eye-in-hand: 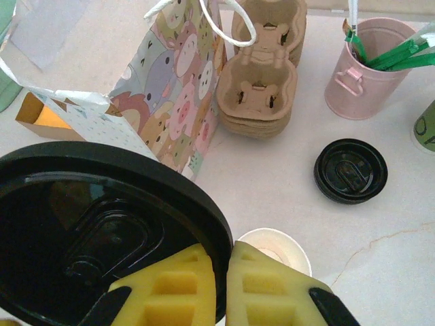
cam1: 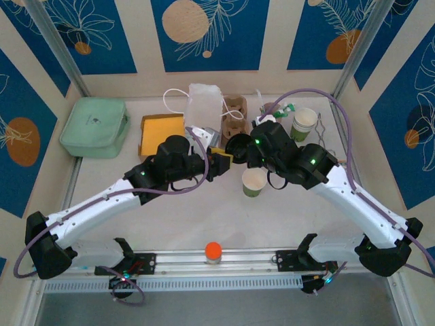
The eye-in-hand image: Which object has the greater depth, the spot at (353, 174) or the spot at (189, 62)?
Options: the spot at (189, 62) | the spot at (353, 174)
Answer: the spot at (353, 174)
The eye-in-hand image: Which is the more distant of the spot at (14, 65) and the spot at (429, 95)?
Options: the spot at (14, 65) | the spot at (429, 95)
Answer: the spot at (429, 95)
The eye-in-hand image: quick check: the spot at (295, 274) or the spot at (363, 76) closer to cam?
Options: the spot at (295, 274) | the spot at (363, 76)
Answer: the spot at (295, 274)
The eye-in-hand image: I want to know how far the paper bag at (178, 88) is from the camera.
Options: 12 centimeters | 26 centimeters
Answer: 26 centimeters
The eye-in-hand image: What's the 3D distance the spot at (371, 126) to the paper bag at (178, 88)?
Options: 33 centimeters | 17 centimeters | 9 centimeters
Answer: 33 centimeters
